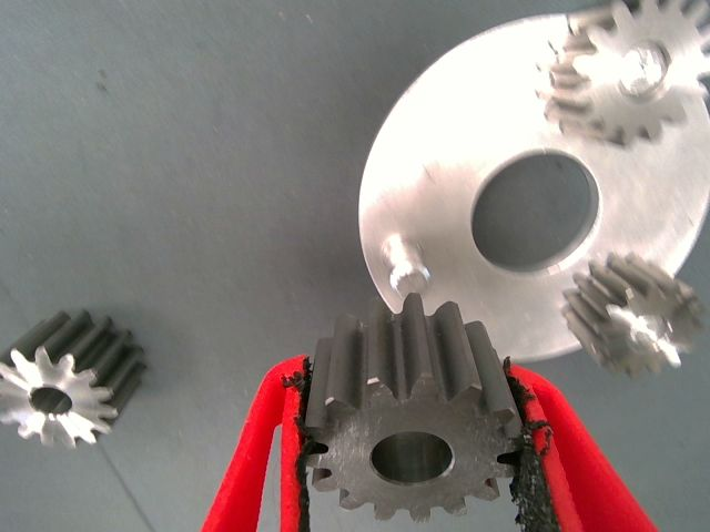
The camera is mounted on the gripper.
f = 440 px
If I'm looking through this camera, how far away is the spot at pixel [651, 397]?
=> About 222mm.
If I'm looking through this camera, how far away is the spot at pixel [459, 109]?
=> About 151mm.
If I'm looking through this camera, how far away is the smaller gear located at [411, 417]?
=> About 75mm.
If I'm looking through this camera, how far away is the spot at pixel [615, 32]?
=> About 119mm.
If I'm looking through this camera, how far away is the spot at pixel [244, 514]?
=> About 62mm.
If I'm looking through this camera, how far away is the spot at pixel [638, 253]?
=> About 177mm.
